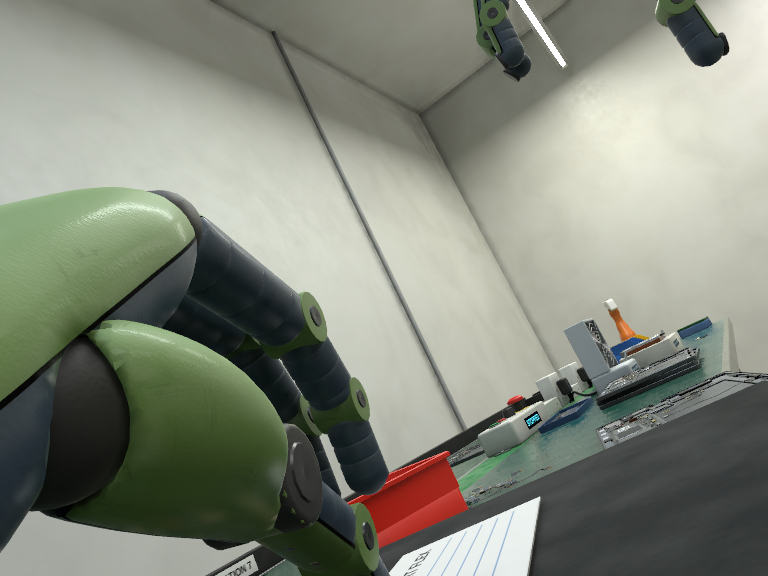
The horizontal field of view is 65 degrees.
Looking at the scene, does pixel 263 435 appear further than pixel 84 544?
No

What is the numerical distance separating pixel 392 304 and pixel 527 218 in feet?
5.397

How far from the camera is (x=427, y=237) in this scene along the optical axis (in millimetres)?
3020

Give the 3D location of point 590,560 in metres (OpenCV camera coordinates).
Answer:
(0.061, 0.080, 0.178)

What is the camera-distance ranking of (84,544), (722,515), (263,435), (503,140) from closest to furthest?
(263,435) < (722,515) < (84,544) < (503,140)

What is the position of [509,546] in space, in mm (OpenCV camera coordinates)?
(47, 97, 227)

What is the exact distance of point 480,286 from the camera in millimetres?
3292

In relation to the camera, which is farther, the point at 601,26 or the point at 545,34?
the point at 601,26

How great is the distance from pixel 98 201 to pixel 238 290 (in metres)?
0.047

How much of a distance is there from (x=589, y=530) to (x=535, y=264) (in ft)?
11.669

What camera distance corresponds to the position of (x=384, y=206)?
109.38 inches

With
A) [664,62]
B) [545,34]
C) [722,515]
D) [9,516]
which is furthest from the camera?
[664,62]

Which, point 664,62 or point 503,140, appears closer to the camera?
point 664,62

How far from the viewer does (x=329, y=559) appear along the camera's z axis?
0.140 meters

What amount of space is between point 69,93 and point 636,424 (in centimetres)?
151.0

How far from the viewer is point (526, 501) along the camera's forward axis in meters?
0.309

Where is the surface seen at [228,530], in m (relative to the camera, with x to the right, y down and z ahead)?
(-0.027, 0.042, 0.104)

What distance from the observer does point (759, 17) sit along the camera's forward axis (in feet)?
10.108

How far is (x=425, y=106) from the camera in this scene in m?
3.971

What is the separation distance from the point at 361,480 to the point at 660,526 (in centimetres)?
9.0

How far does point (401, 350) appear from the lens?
2.223 metres

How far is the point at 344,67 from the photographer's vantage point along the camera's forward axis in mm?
3198

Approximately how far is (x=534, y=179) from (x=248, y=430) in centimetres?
374.3
